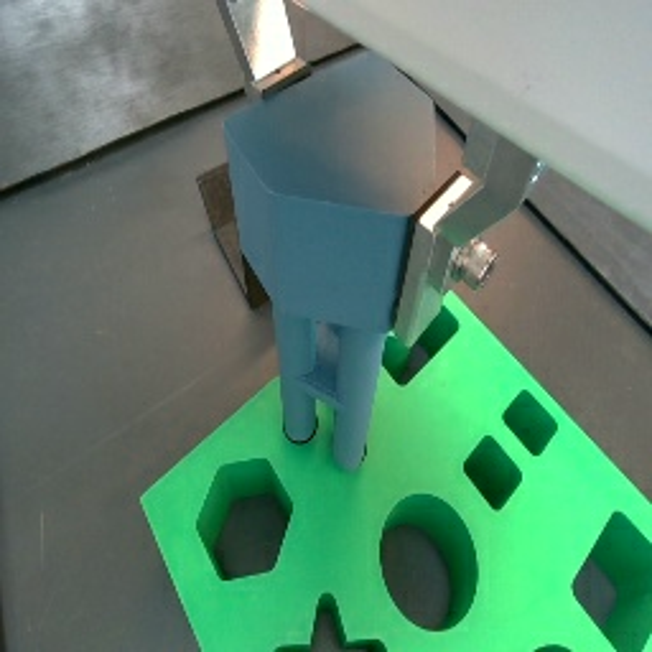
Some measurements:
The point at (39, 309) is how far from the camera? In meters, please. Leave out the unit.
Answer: 0.342
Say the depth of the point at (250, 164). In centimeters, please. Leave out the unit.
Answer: 12.8
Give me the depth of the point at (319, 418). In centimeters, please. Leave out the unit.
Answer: 24.8
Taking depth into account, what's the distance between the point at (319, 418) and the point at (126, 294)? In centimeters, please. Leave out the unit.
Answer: 20.9
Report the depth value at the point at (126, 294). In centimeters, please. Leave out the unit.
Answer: 35.0
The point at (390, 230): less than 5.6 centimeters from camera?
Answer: No.
